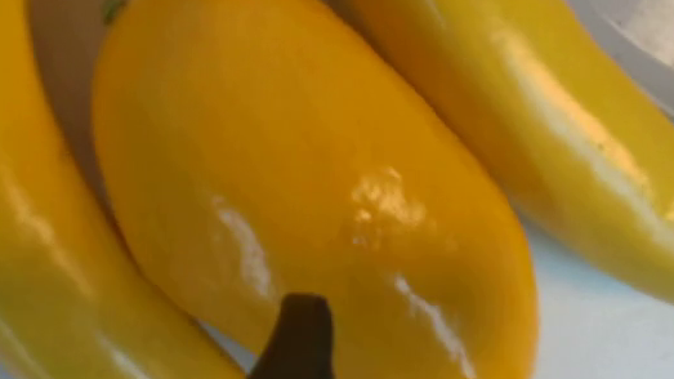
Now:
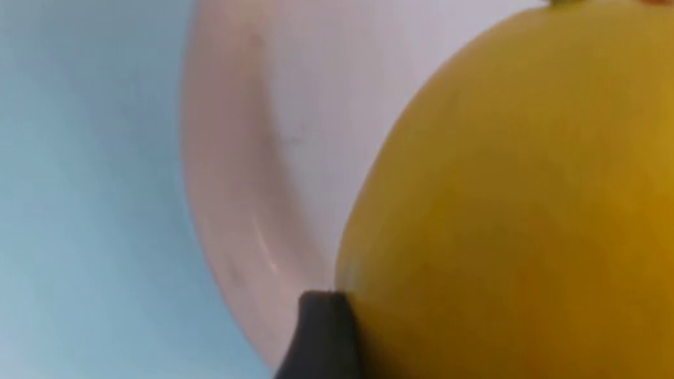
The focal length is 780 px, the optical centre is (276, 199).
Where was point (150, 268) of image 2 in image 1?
out of view
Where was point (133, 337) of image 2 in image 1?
out of view
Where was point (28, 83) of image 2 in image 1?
out of view
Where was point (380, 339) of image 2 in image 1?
moved
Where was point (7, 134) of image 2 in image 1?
out of view
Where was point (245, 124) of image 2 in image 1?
out of view
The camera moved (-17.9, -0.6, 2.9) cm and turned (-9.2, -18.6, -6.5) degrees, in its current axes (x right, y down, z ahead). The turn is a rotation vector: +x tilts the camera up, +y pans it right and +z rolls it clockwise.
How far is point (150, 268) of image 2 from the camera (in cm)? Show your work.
Match in image 1: out of view, so can't triangulate
Depth: about 21.9 cm
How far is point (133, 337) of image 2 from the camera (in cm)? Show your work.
Match in image 1: out of view, so can't triangulate
Depth: about 22.8 cm
